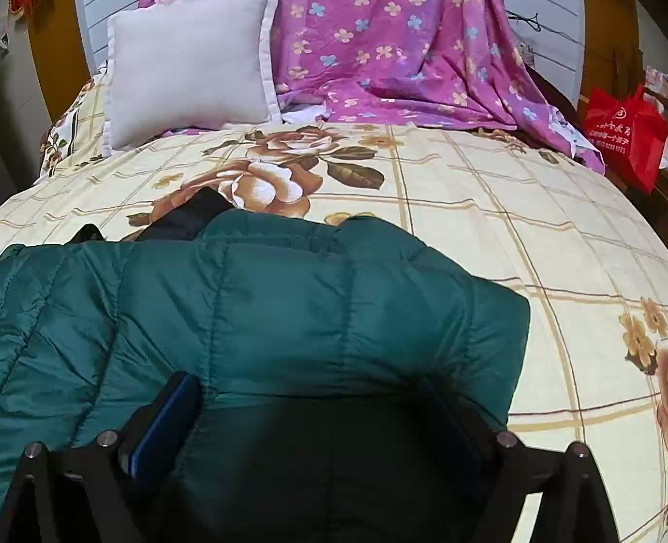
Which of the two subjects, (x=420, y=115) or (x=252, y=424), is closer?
(x=252, y=424)

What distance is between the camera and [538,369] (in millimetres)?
138

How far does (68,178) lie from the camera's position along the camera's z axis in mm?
427

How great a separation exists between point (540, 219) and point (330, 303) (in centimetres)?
26.7

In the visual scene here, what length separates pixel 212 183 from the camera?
30.0 centimetres

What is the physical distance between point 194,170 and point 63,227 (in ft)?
0.660

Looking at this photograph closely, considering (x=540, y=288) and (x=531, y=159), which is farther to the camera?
(x=531, y=159)

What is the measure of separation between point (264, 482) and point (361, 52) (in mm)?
824

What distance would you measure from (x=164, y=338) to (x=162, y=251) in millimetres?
38

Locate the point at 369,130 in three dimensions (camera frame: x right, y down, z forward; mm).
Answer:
(57, -214, 413)

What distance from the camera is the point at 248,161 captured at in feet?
1.106

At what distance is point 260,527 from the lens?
0.218 ft

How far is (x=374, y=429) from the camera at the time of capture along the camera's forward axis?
10.1cm

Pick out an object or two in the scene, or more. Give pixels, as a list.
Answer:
- red bag (623, 134)

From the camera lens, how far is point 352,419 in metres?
0.104

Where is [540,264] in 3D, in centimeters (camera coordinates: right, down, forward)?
(17.1, -0.9, 20.2)

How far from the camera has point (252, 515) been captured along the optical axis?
70 mm

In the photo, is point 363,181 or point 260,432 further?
point 363,181
